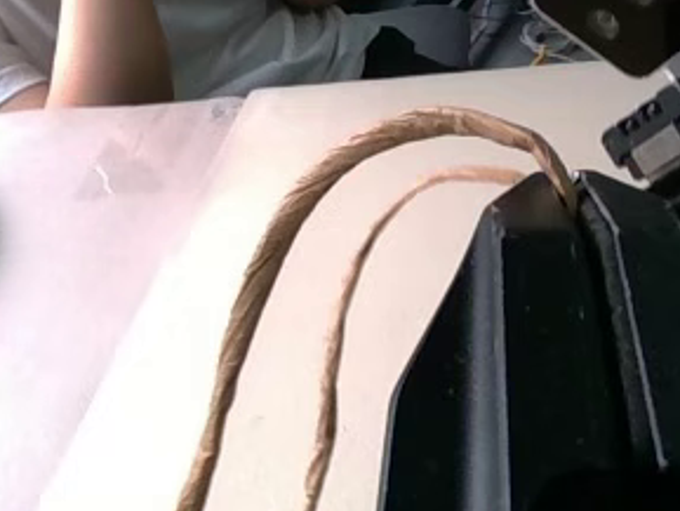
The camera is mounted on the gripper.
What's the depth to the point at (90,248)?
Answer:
About 53 centimetres from the camera.
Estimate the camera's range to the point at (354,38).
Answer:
The point at (354,38) sits about 102 centimetres away.
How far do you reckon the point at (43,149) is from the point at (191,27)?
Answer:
My estimate is 27 centimetres.
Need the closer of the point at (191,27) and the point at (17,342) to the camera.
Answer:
The nearer one is the point at (17,342).
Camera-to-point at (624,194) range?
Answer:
It's about 9 centimetres away.
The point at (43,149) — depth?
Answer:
It's roughly 65 centimetres from the lens.
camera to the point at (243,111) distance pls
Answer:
64 centimetres, roughly.
